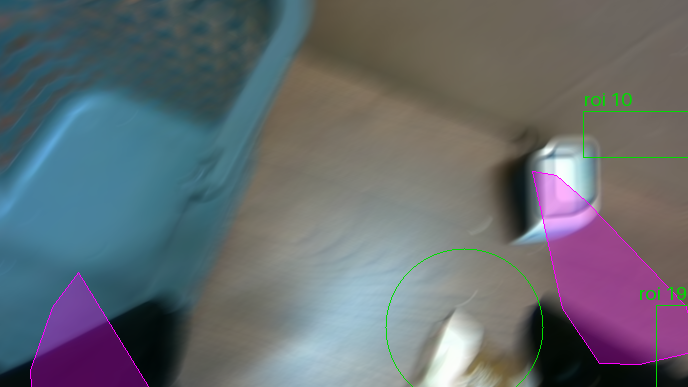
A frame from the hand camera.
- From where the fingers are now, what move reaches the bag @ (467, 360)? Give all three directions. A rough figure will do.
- 154 millimetres to the right, 312 millimetres down, 234 millimetres forward
